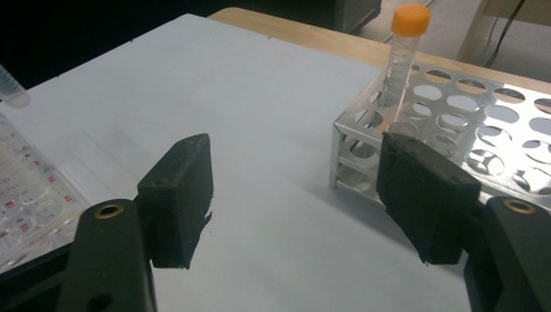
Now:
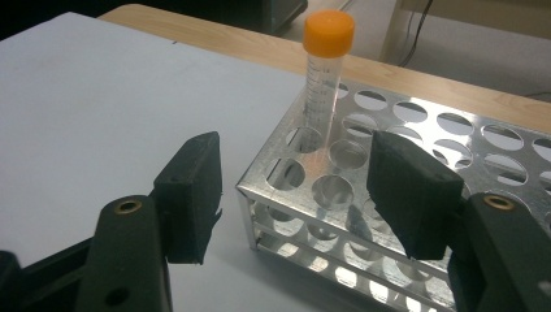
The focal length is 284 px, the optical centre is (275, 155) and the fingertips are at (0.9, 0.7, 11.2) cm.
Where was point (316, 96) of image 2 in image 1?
[396, 67]
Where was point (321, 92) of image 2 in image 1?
[400, 64]
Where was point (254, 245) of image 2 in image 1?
[333, 182]
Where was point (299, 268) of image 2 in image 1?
[369, 205]
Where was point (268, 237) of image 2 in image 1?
[347, 175]
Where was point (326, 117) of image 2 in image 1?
[401, 86]
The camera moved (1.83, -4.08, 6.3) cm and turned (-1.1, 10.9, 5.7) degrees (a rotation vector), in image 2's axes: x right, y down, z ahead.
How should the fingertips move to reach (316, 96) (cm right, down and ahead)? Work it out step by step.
Same point in image 1: (396, 67)
Lens distortion: small
Without the rotation = (396, 67) rotated by (1.1, -10.9, -5.7) degrees = (328, 58)
Shift in y = 58 - 96 = -38 px
Pixels from centre = 58 - 155 = -97 px
Depth = (focal length * move down - pixels from centre * move ahead) / shift = (284 * (-4.08) - (-97) * 6.3) / (-38) = (-1158.72 - (-611.1)) / (-38) = -547.62 / (-38) = 14.4 cm
Right of the camera = (x - centre x) * depth / focal length = (316 - 275) * 14.4 / 284 = 2.1 cm
Down from the camera = (y - centre y) * depth / focal length = (96 - 155) * 14.4 / 284 = -3.0 cm
From the fingertips = (right, down, depth) - fingertips = (2.1, -3.0, 14.4) - (0.9, 0.7, 11.2) = (1.2, -3.7, 3.2) cm
If I closed now, would that point be between the fingertips? no
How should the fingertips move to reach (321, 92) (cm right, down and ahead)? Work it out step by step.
Same point in image 1: (400, 64)
Lens distortion: small
Without the rotation = (400, 64) rotated by (1.1, -10.9, -5.7) degrees = (331, 55)
Shift in y = 55 - 92 = -37 px
Pixels from centre = 55 - 155 = -100 px
Depth = (focal length * move down - pixels from centre * move ahead) / shift = (284 * (-4.08) - (-100) * 6.3) / (-37) = (-1158.72 - (-630)) / (-37) = -528.72 / (-37) = 14.3 cm
Right of the camera = (x - centre x) * depth / focal length = (321 - 275) * 14.3 / 284 = 2.3 cm
Down from the camera = (y - centre y) * depth / focal length = (92 - 155) * 14.3 / 284 = -3.2 cm
From the fingertips = (right, down, depth) - fingertips = (2.3, -3.2, 14.3) - (0.9, 0.7, 11.2) = (1.4, -3.9, 3.1) cm
If I closed now, would that point be between the fingertips? no
